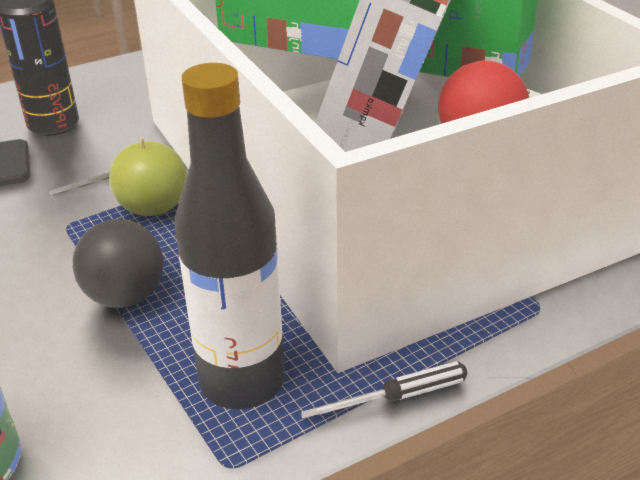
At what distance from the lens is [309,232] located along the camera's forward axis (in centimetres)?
55.8

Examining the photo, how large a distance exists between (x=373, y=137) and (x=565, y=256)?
173 mm

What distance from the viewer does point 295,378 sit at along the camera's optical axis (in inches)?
23.15

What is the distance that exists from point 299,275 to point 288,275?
2.4cm

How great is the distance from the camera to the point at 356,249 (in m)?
0.532

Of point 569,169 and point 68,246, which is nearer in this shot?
point 569,169

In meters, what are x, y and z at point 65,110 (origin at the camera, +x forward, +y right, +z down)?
(0.847, -0.255, -0.130)

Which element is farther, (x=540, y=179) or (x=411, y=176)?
(x=540, y=179)

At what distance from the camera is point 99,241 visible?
61.0cm

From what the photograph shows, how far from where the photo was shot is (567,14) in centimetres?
69.4

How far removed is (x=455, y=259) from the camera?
58.3 cm

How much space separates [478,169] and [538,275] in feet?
0.447

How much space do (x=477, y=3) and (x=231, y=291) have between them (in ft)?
1.054

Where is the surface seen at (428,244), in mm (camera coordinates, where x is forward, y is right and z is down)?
(561, 72, 3)

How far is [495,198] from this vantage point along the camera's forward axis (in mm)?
568

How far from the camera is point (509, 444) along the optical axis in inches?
54.22
